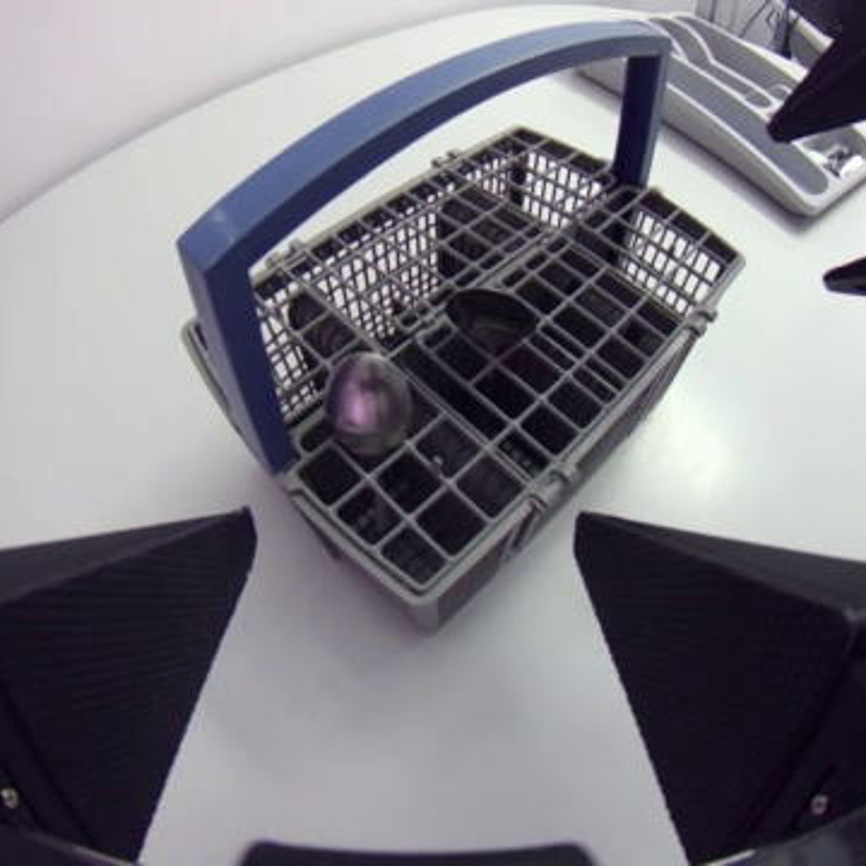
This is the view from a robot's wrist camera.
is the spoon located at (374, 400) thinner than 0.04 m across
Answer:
yes
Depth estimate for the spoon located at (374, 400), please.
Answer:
roughly 0.163 m
